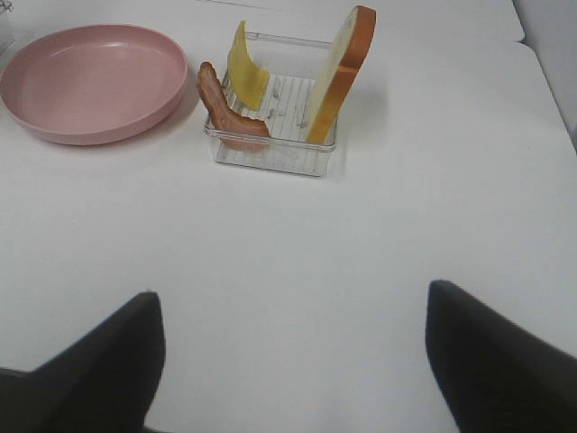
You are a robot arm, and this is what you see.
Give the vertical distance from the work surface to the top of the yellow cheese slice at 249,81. 5.4 cm
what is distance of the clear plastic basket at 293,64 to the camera 58.0 cm
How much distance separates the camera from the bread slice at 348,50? 42.0 cm
